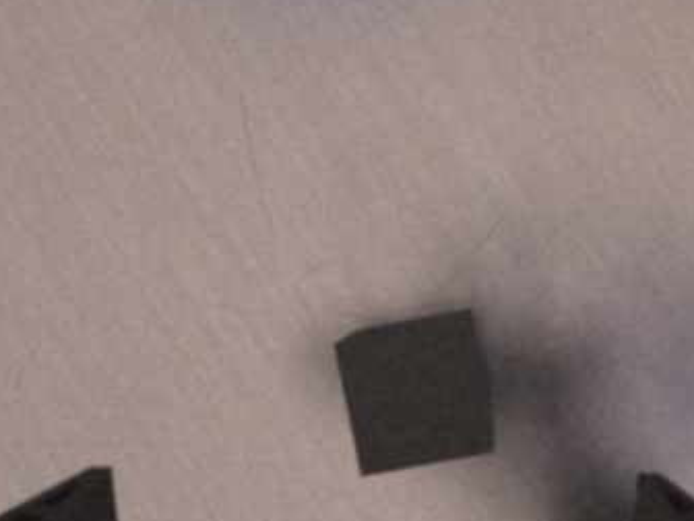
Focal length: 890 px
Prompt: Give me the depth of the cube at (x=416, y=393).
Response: about 19.1 cm

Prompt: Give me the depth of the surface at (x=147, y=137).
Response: about 23.0 cm

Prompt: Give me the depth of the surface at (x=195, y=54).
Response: about 22.8 cm

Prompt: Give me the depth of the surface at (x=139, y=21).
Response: about 23.0 cm

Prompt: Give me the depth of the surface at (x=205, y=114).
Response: about 22.8 cm

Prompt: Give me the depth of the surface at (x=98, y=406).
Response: about 23.4 cm

